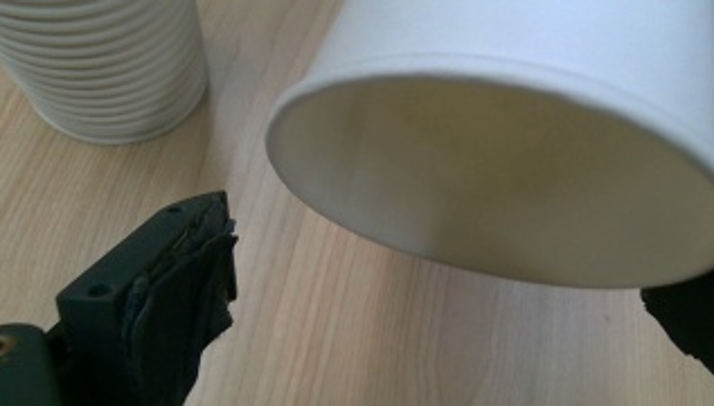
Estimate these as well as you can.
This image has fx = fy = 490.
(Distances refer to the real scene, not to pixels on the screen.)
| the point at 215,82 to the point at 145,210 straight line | 7 centimeters |
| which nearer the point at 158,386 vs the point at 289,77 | The point at 158,386 |
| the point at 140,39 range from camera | 17 centimeters |
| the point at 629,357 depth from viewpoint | 20 centimeters |
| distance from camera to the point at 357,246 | 20 centimeters |
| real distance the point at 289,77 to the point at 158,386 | 18 centimeters |
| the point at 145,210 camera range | 20 centimeters |
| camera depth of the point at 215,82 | 23 centimeters |
